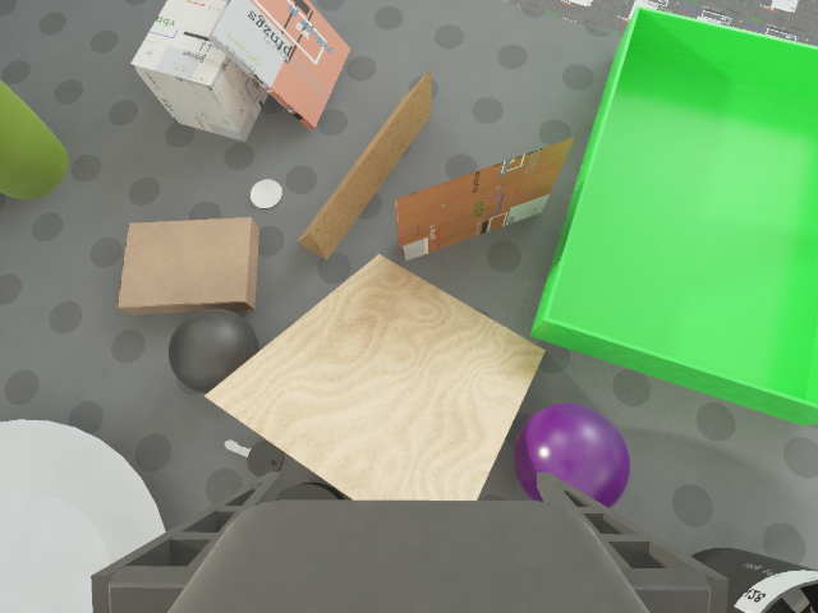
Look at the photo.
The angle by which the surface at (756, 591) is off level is 90 degrees.
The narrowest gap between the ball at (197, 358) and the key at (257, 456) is 3.5 centimetres.
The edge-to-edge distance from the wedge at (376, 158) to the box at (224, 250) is 2.9 centimetres.
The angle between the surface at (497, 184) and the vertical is 0 degrees.
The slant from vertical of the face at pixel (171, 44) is 90 degrees.
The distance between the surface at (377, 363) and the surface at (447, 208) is 10.8 centimetres.
